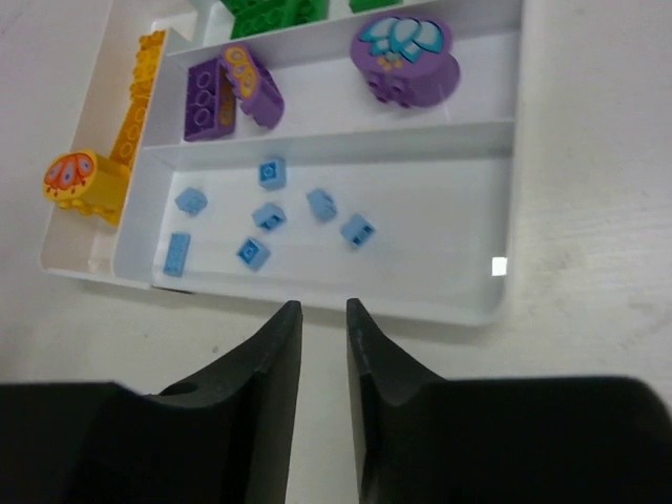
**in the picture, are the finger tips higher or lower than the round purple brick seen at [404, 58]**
lower

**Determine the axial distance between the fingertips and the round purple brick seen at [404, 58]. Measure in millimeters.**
154 millimeters

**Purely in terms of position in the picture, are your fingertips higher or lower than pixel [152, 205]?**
lower

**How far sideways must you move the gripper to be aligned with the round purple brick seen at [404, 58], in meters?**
0.044 meters right

